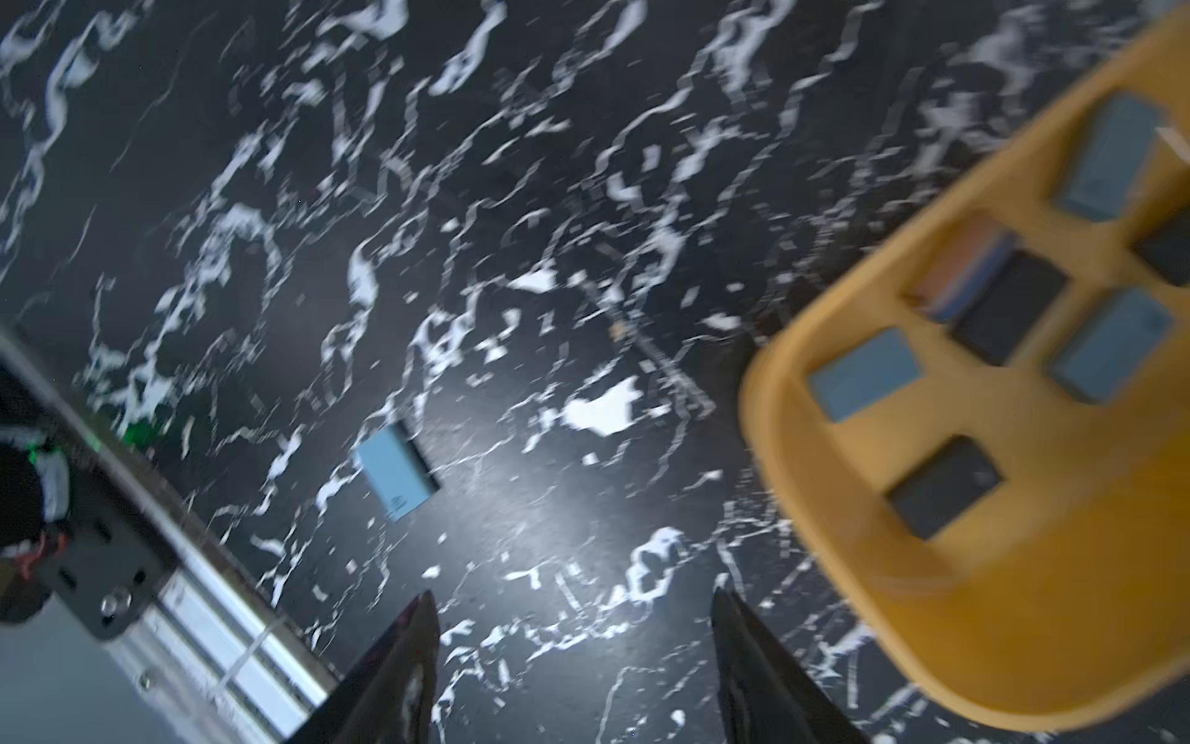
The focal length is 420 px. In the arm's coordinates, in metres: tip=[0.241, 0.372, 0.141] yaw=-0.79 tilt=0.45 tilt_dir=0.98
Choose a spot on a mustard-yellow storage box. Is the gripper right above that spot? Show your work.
Mustard-yellow storage box: pixel (1055, 580)
Where the gripper would land: (603, 472)
Gap right in the image ≈ 0.193 m
Gap up in the image ≈ -0.031 m
Image right, in the arm's axes = (cos(yaw), sin(yaw)) = (cos(-0.79), sin(-0.79)) = (0.704, -0.710)
Image up, in the arm's axes = (-sin(yaw), cos(yaw)) = (0.710, 0.704)
Move = gap right · image right + gap up · image up = 0.193 · (0.704, -0.710) + (-0.031) · (0.710, 0.704) = (0.114, -0.159) m
Goal = tip + move = (0.241, 0.372) + (0.114, -0.159) = (0.355, 0.213) m
Distance to move = √(0.114² + (-0.159)²) = 0.196 m
Lined up (within 0.02 m)? 0.196 ≥ 0.02, so no
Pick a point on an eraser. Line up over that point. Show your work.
Eraser: pixel (397, 475)
Where the gripper would land: (603, 472)
Gap right in the image ≈ -0.111 m
Gap up in the image ≈ -0.003 m
Image right, in the arm's axes = (cos(yaw), sin(yaw)) = (cos(-0.79), sin(-0.79)) = (0.704, -0.710)
Image up, in the arm's axes = (-sin(yaw), cos(yaw)) = (0.710, 0.704)
Move = gap right · image right + gap up · image up = -0.111 · (0.704, -0.710) + (-0.003) · (0.710, 0.704) = (-0.080, 0.077) m
Goal = tip + move = (0.241, 0.372) + (-0.080, 0.077) = (0.161, 0.449) m
Distance to move = √((-0.080)² + 0.077²) = 0.111 m
Lined up before moving (within 0.02 m)? 0.111 ≥ 0.02, so no
